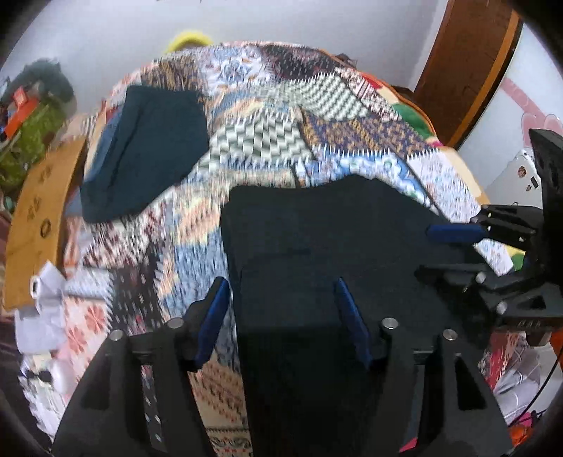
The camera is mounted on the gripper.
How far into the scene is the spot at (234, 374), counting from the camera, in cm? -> 11.7 centimetres.
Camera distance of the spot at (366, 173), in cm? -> 30.5 centimetres.
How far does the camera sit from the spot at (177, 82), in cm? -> 45.7 centimetres.
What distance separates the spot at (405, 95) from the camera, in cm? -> 175.7 centimetres.
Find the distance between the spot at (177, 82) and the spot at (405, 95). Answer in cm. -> 233.0 centimetres.
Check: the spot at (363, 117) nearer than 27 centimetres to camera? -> No.
